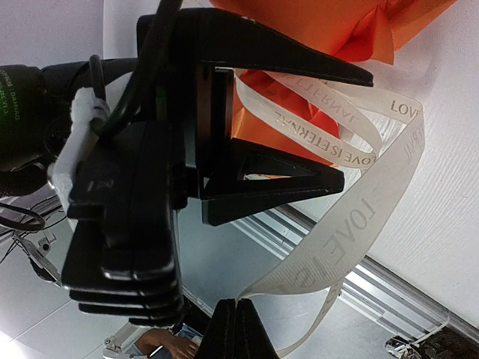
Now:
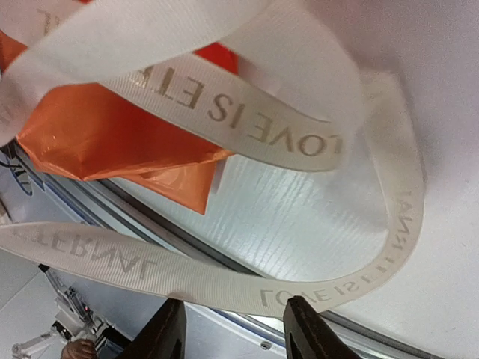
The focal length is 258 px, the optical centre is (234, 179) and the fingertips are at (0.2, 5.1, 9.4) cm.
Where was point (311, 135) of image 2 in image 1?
[366, 158]
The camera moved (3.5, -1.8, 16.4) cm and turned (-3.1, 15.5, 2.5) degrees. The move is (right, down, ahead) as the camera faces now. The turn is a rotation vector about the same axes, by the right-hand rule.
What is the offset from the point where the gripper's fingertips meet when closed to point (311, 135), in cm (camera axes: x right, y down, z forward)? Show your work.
Same point in image 1: (366, 158)
Lens distortion: too large to triangulate
Depth ≈ 10.0 cm
Right of the camera = (x - centre x) * depth / focal length = (311 - 234) * 10.0 / 258 = 3.0 cm
Down from the camera = (y - centre y) * depth / focal length = (135 - 179) * 10.0 / 258 = -1.7 cm
Offset = (right, down, depth) - fingertips = (3.0, -1.7, 10.0) - (0.2, 5.1, 9.4) = (2.8, -6.8, 0.6) cm
If I closed now, would that point be between the fingertips? no
